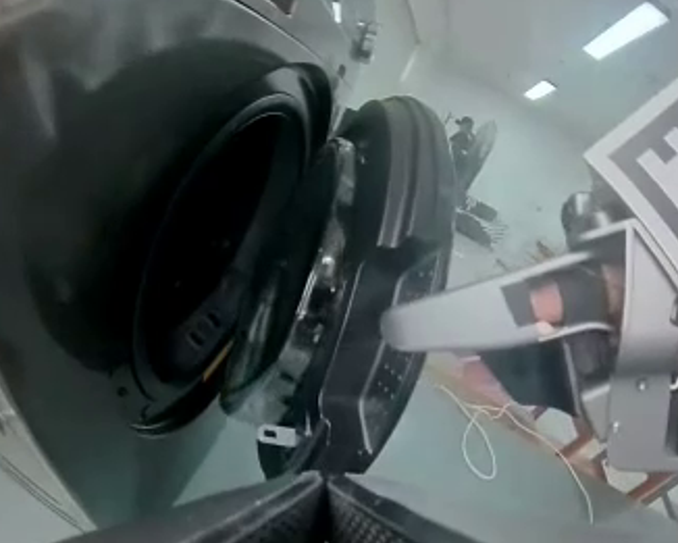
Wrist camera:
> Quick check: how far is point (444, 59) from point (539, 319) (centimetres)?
681.7
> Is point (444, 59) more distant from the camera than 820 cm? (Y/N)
N
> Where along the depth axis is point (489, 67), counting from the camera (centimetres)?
490.7
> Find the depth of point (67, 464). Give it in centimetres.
16.7
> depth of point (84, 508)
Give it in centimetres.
19.3
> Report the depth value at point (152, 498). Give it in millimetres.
359
